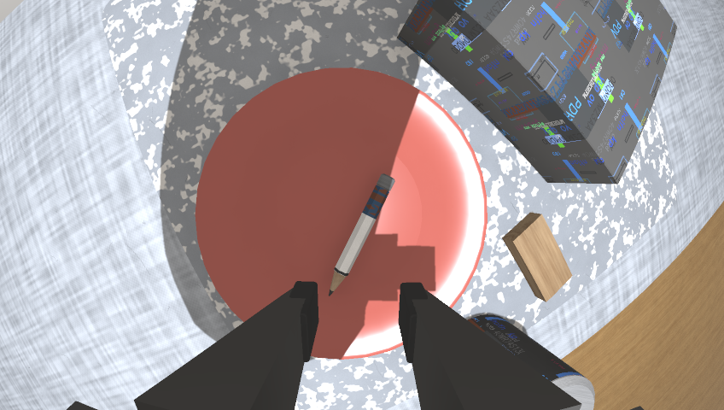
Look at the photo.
* **the plate at pixel (x=318, y=192) depth value:** 222 mm
* **range to the box at pixel (x=552, y=73):** 158 mm
* **camera proximity the block at pixel (x=538, y=255) vs the surface at (x=597, y=168):** the surface at (x=597, y=168)
* **farther of the surface at (x=574, y=270) and the pencil at pixel (x=361, y=230):** the surface at (x=574, y=270)
* **straight-line distance the box at pixel (x=552, y=73) to the surface at (x=89, y=297):** 366 mm
